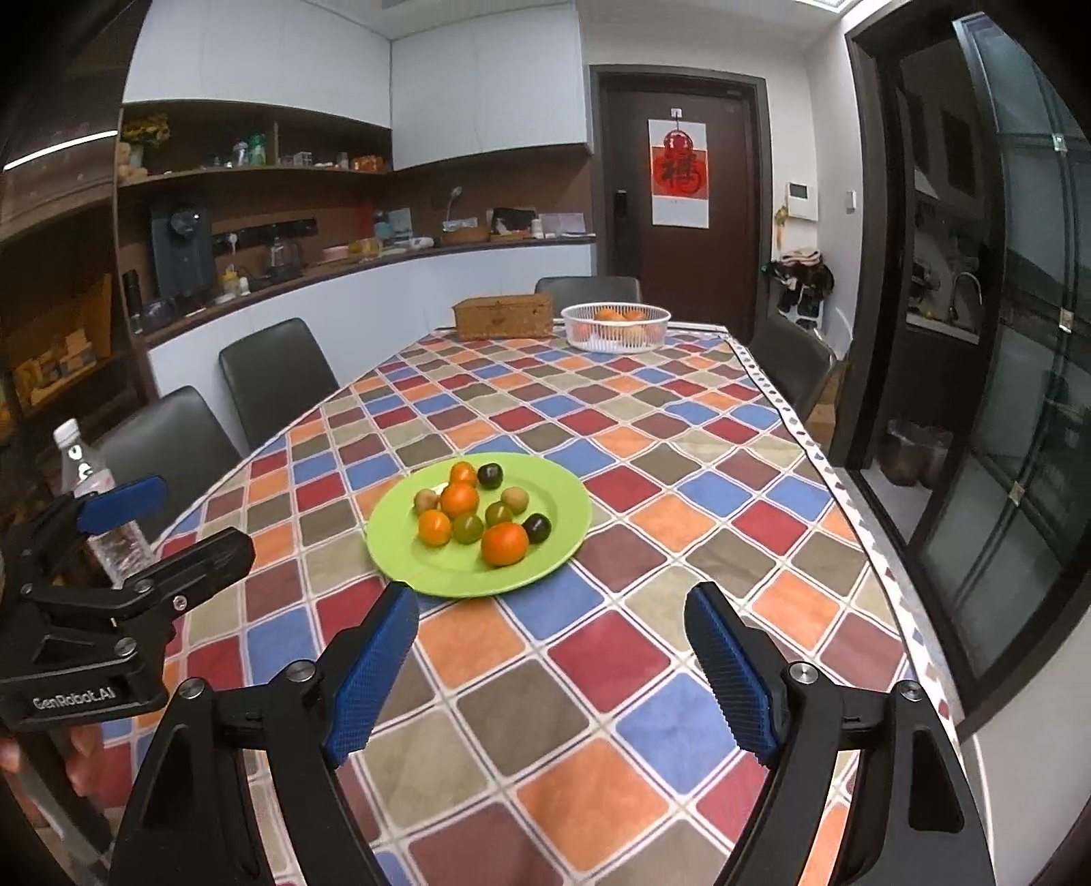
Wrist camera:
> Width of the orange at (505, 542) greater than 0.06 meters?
No.
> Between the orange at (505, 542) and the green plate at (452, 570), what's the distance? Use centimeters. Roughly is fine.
6 centimeters.
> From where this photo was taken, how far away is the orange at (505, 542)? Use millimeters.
341 millimeters.
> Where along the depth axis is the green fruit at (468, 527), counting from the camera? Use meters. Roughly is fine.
0.38 meters.
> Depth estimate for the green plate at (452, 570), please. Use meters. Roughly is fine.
0.35 meters.
